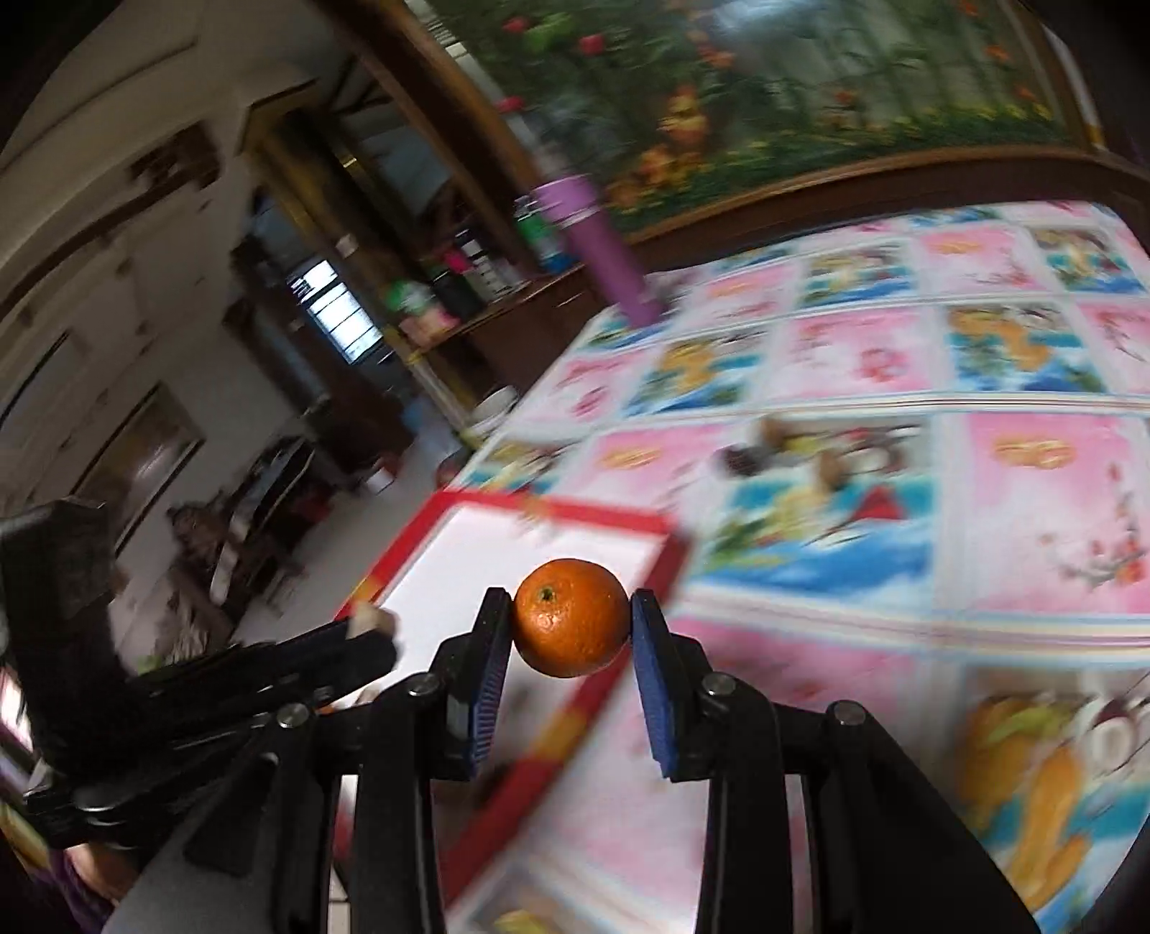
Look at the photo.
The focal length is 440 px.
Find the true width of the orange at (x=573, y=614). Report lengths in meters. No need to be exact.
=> Roughly 0.03 meters.
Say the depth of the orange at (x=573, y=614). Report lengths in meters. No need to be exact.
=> Roughly 0.11 meters.
